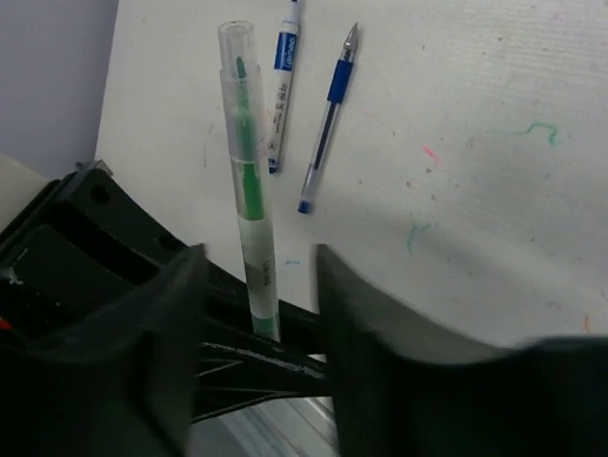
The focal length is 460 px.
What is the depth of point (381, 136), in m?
0.30
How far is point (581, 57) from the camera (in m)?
0.21
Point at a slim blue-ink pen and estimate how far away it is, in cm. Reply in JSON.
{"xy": [341, 74], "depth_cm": 31.4}
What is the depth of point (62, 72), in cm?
62.6
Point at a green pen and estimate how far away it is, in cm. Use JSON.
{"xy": [239, 73], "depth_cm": 11.2}
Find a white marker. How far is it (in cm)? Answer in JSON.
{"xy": [289, 30], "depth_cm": 34.5}
